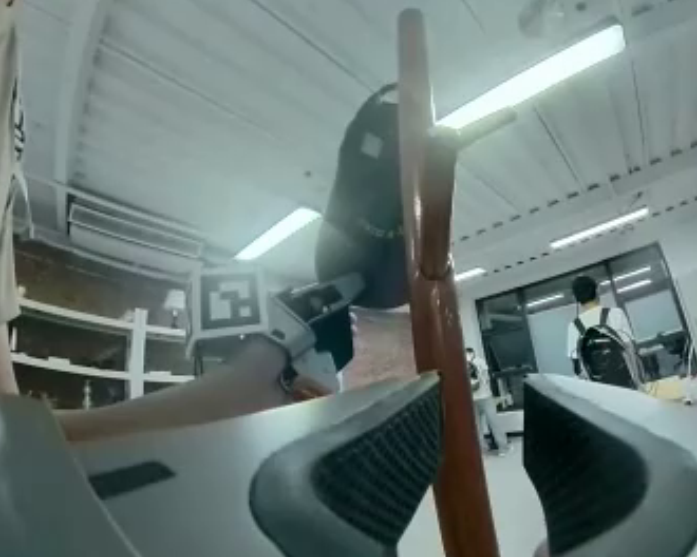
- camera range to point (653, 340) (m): 3.24
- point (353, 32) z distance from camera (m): 1.35
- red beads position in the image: No red beads visible.
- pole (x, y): (453, 391)
